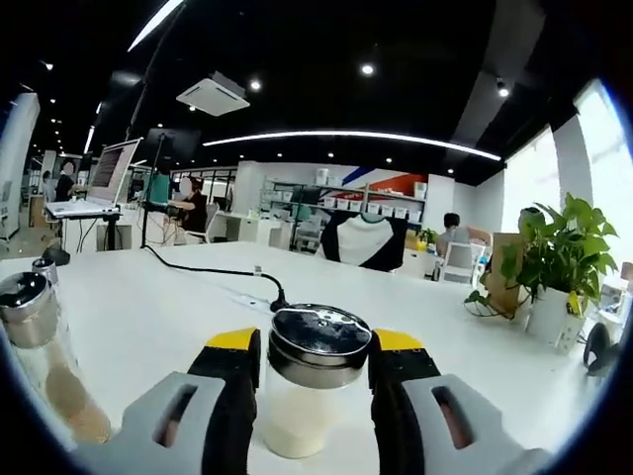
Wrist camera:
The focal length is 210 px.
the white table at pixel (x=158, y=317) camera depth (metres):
0.2
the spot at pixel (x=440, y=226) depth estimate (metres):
4.2
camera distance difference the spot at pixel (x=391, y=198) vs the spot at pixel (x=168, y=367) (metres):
4.5
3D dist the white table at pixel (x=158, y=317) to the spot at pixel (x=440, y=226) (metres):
5.0
